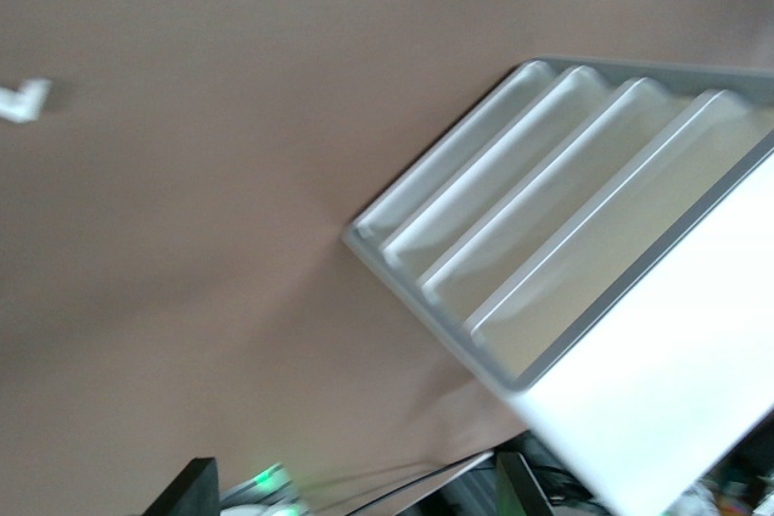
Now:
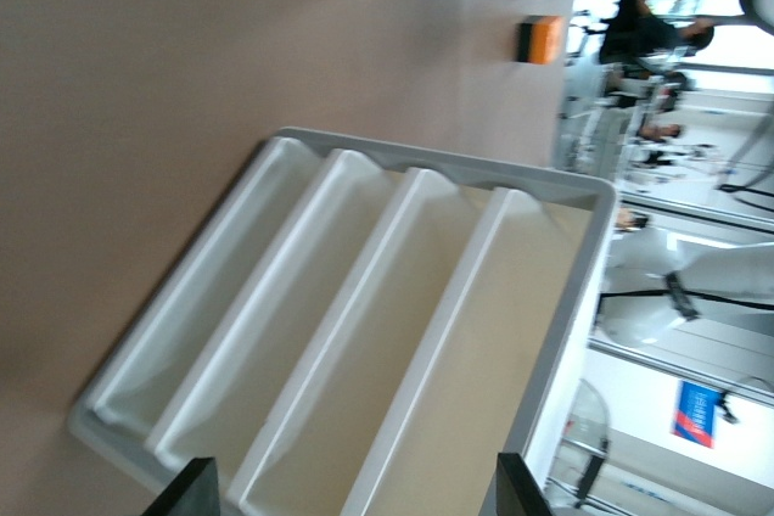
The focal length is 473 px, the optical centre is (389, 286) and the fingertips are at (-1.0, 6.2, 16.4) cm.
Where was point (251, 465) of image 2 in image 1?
[437, 266]
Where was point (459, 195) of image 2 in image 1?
[671, 100]
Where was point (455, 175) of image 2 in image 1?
[671, 81]
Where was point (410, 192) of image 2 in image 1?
[621, 94]
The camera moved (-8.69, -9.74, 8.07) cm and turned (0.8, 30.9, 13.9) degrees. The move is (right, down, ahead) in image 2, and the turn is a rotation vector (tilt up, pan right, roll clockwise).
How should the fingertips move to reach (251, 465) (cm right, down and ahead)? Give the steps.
Same point in image 1: (437, 266)
Lens distortion: small
With the camera's turn undone = (437, 266) rotated by (-0.8, -30.9, -13.9) degrees = (164, 293)
Parallax in y = 293 − 465 = -172 px
Pixels from centre = 293 − 286 = 7 px
Depth = (focal length × move down − pixels from centre × move ahead) / parallax = (473 × (-9.74) − 7 × 8.07) / (-172) = (-4607.02 − 56.49) / (-172) = -4663.51 / (-172) = 27.1 cm
Right of the camera = (x − centre x) × depth / focal length = (251 − 389) × 27.1 / 473 = -7.9 cm
Down from the camera = (y − centre y) × depth / focal length = (465 − 286) × 27.1 / 473 = 10.3 cm
Offset = (right, down, depth) − fingertips = (-7.9, 10.3, 27.1) − (-1.0, 6.2, 16.4) = (-6.9, 4.1, 10.7) cm
Between the fingers? no
